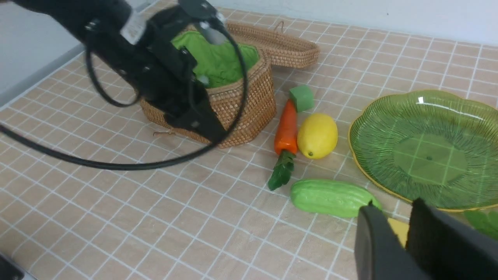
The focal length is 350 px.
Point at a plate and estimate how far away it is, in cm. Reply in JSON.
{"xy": [422, 134], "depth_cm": 60.6}
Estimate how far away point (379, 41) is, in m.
0.828
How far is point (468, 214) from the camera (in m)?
0.447
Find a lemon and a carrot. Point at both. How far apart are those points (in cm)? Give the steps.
Lemon: pixel (317, 134), depth ≈ 55.8 cm
Carrot: pixel (286, 137), depth ≈ 59.0 cm
Offset across the image ≈ 4.7 cm
Depth offset = 59.0 − 55.8 = 3.2 cm
Total distance = √(offset across the image² + depth offset²) = √(4.7² + 3.2²) = 5.7 cm
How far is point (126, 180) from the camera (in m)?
0.622
